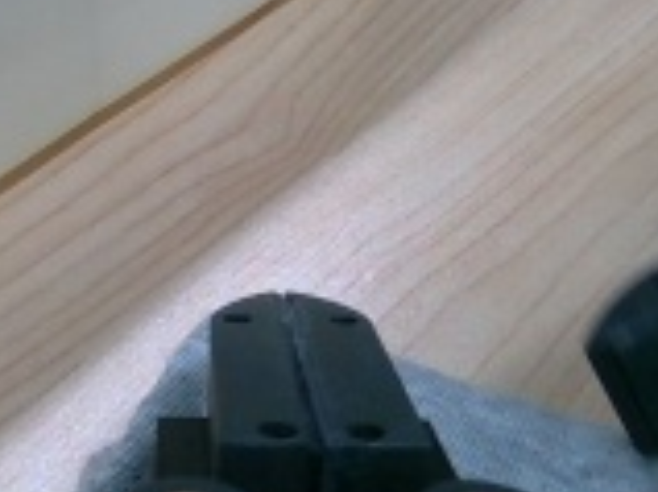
**Tell me how far it is between point (130, 349) and point (573, 196).
A. 90 mm B. 166 mm**
A

**Tell me how far it is between point (6, 68) and point (552, 14).
A. 76 mm B. 130 mm**
B

**Tell me how far it is between point (618, 35) and point (403, 481).
A. 78 mm B. 167 mm**
B

**How far off is point (6, 68) from whoever took this picture?
A. 146 mm B. 235 mm**
A

**So which is further, point (403, 481) or point (130, 349)?
A. point (130, 349) B. point (403, 481)**
A

**If I'm looking through this camera, how far away is point (573, 196)?
A. 359 mm B. 90 mm C. 180 mm D. 45 mm**
C

**Which is the closer of the two, point (552, 14) or point (291, 113)?
A. point (291, 113) B. point (552, 14)**
A

